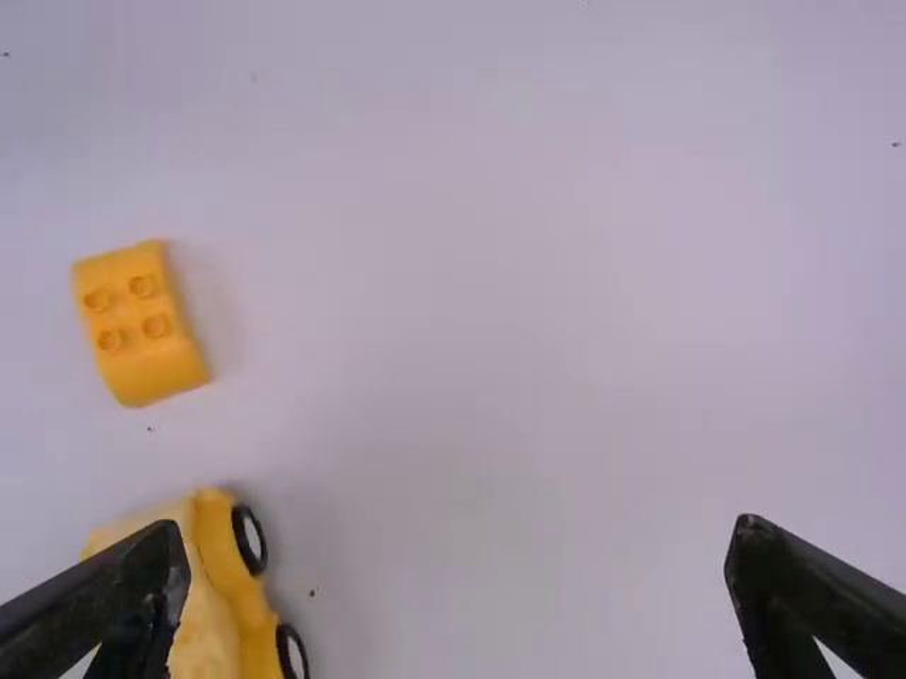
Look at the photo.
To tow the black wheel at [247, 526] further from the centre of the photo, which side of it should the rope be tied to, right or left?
Left
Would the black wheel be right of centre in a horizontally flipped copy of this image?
Yes
